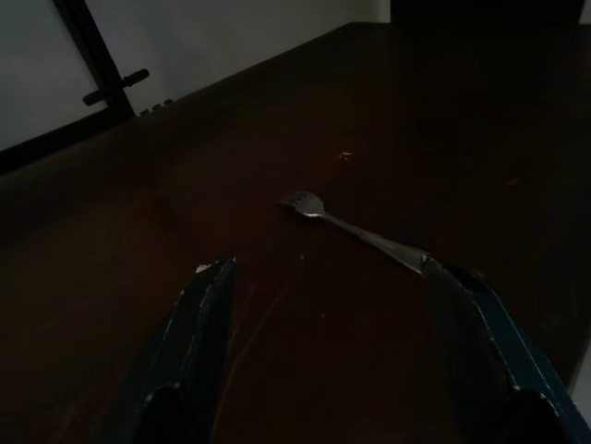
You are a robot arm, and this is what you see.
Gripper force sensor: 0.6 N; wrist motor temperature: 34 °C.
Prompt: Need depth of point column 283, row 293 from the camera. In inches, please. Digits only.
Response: 10.1

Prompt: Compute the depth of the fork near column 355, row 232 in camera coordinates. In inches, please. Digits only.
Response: 11.7

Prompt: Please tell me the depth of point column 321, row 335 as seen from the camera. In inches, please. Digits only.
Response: 8.9

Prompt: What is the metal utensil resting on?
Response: It is resting on a dark, scratched surface.

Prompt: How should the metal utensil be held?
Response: Firmly by its handle

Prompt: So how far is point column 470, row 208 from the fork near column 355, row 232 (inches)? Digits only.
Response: 3.8

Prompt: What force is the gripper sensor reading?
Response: The gripper force sensor reads 0.6 N.

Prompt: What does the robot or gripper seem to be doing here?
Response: Reaching to pick up a fork

